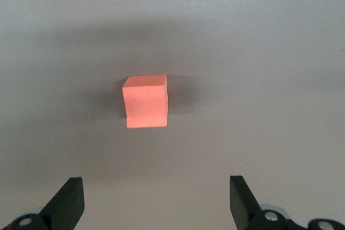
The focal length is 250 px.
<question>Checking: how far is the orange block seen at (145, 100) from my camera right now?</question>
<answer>35.8 cm.</answer>
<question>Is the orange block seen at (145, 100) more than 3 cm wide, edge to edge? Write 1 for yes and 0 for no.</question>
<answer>1</answer>
